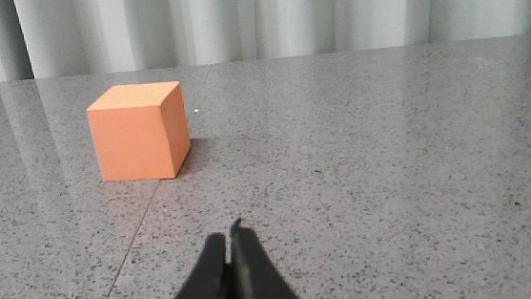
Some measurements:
* **distance, fingertips to the orange block:** 255mm
